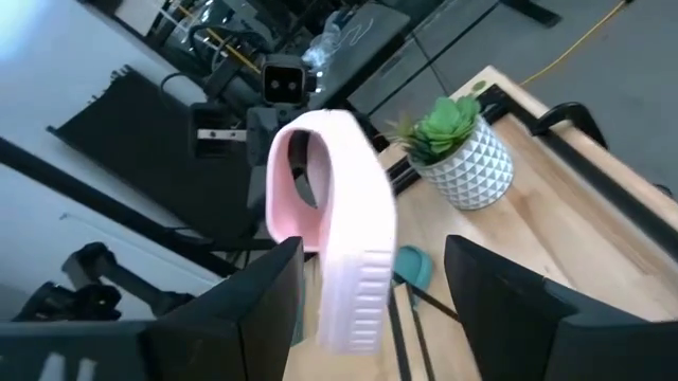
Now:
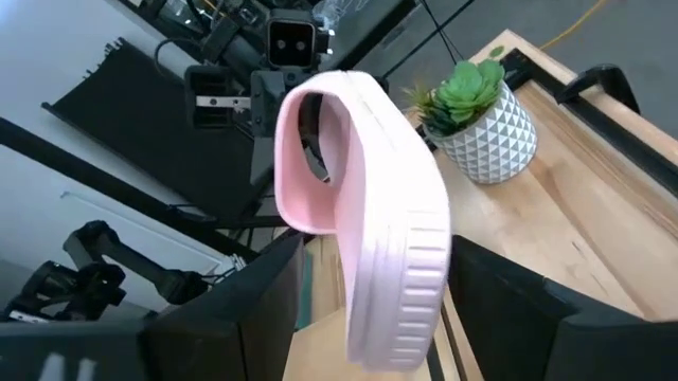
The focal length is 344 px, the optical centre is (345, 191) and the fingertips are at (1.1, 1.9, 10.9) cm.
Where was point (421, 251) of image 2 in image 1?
[372, 267]
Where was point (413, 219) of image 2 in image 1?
[370, 240]
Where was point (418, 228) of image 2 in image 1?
[372, 250]
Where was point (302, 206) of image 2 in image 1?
[291, 227]
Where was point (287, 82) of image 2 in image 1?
[279, 117]
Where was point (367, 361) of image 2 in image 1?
[333, 348]
